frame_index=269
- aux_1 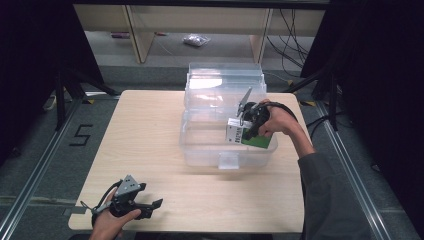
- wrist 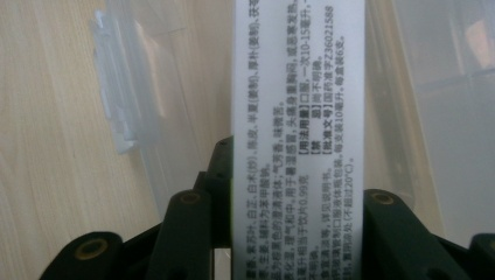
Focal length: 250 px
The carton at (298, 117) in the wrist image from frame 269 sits 6.1 cm from the camera.
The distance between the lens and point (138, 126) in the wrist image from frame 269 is 21.2 cm.
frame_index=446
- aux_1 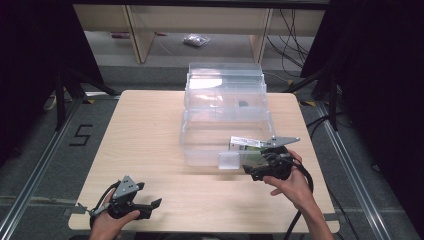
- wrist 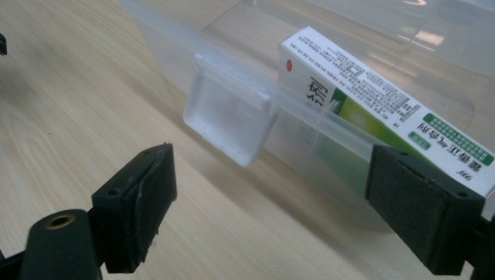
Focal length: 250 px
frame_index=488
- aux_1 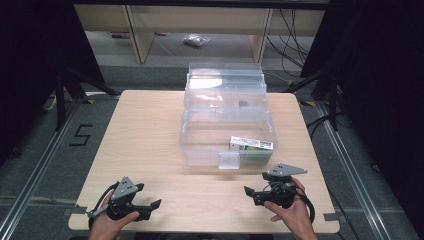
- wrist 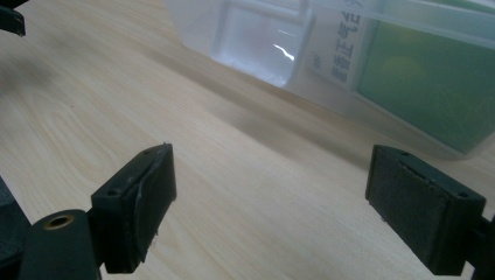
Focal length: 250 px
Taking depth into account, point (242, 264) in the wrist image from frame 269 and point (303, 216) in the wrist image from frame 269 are 2.0 cm apart.
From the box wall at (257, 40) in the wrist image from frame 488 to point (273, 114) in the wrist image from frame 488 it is 6.9 cm.
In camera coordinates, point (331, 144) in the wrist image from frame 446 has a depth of 16.2 cm.
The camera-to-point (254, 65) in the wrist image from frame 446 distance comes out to 29.1 cm.
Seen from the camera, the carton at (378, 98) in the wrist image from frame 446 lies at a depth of 14.3 cm.
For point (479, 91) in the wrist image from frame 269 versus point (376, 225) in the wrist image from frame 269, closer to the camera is point (376, 225) in the wrist image from frame 269.
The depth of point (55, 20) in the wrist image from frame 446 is 36.2 cm.
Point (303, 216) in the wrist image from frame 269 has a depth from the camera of 6.3 cm.
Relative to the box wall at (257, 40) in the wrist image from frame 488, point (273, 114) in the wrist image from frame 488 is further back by 5.0 cm.
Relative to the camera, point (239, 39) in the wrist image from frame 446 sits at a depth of 31.3 cm.
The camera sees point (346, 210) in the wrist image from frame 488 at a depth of 16.5 cm.
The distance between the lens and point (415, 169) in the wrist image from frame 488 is 7.6 cm.
